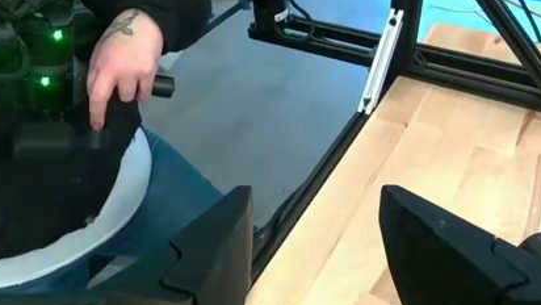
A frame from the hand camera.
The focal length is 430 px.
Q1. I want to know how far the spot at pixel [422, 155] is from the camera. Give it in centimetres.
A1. 53.2

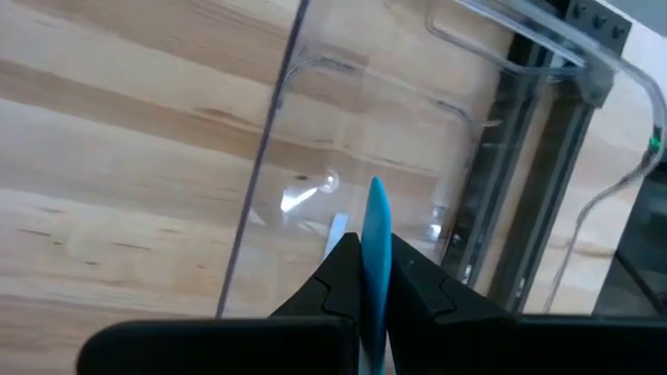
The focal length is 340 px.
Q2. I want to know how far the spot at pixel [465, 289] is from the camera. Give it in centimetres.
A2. 6.8

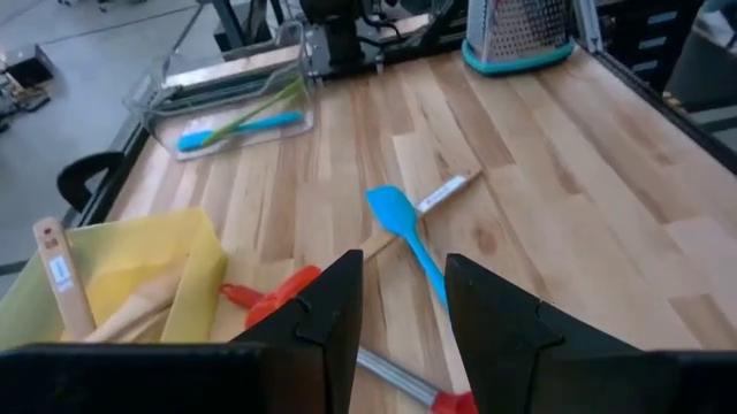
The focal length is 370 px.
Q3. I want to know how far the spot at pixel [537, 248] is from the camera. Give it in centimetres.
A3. 35.3

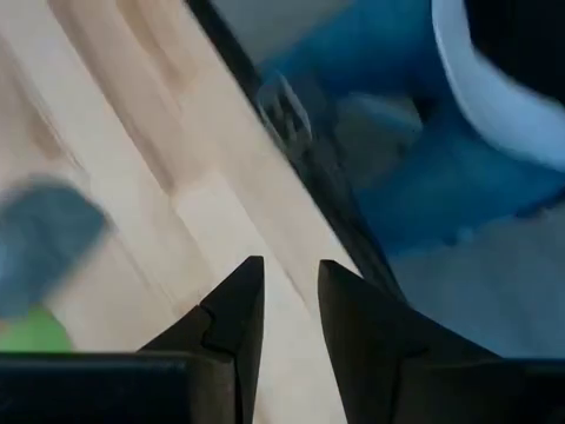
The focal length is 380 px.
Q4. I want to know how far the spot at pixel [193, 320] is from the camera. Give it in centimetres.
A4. 6.9

